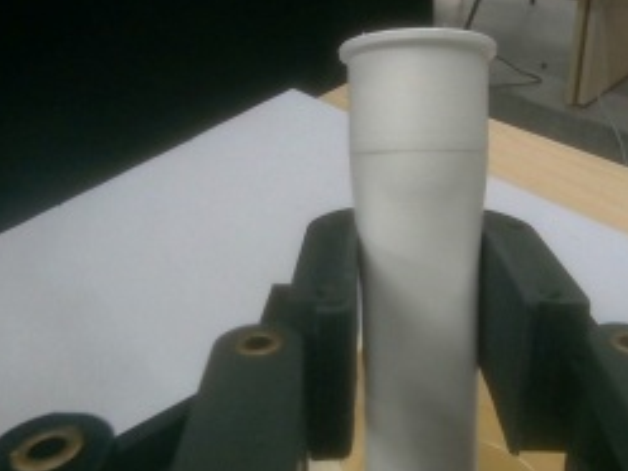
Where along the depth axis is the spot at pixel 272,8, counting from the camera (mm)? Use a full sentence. In this image, the depth of the spot at pixel 272,8 is roughly 1005 mm.
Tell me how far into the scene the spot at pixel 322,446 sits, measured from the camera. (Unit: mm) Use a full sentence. The z-distance from the camera to the spot at pixel 322,446 is 72 mm.
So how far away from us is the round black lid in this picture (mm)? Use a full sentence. I can't spot any round black lid.
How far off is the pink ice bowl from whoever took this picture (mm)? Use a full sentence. I can't find the pink ice bowl in this picture.
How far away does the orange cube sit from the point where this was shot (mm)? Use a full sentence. I can't tell, because I don't see any orange cube.
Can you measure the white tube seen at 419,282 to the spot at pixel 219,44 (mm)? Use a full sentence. The actual distance between the white tube seen at 419,282 and the spot at pixel 219,44 is close to 961 mm.
